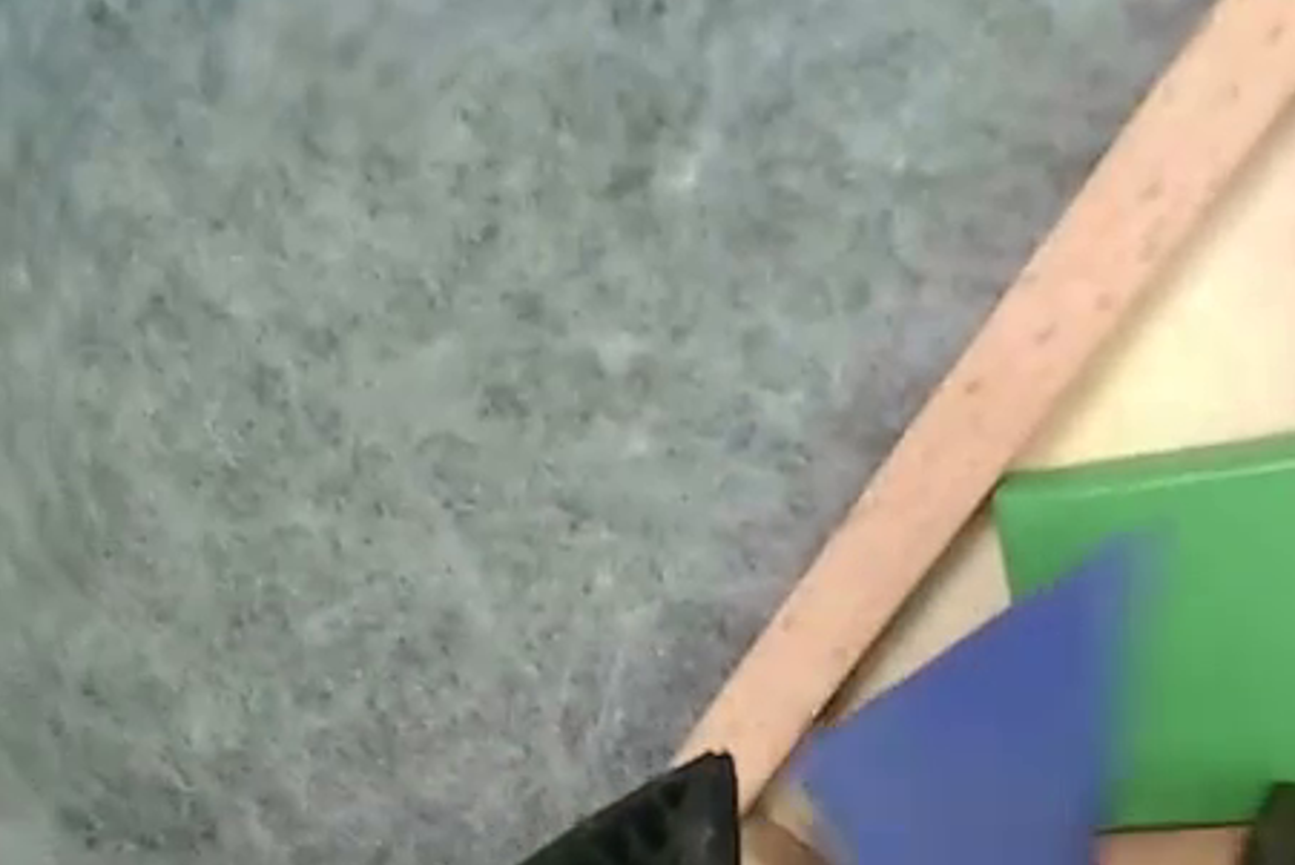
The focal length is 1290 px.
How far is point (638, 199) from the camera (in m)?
0.142
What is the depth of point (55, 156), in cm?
15.8
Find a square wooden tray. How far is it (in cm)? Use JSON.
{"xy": [1043, 340], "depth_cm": 12.8}
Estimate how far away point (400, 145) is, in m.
0.146
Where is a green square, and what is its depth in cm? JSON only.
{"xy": [1241, 625], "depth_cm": 12.8}
